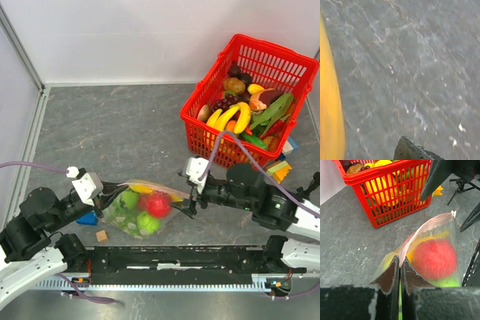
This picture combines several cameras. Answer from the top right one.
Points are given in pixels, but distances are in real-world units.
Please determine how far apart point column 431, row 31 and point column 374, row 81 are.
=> ~13.4 centimeters
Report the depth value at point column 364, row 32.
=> ~50.4 centimeters
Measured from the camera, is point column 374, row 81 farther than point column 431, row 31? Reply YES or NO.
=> NO
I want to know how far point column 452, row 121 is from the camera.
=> ~48.3 centimeters
